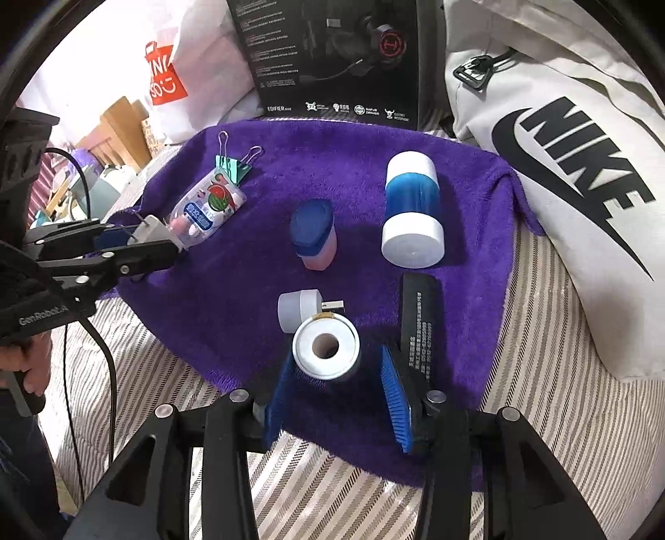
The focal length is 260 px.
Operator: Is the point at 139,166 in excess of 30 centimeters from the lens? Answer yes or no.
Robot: Yes
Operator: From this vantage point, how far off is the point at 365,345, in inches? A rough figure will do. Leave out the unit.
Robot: 5
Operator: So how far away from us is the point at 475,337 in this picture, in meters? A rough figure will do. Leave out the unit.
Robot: 0.10
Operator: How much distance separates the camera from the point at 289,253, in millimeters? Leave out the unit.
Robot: 171
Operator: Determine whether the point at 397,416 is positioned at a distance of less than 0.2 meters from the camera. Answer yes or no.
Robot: Yes
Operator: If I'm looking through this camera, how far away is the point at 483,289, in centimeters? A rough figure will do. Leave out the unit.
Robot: 11
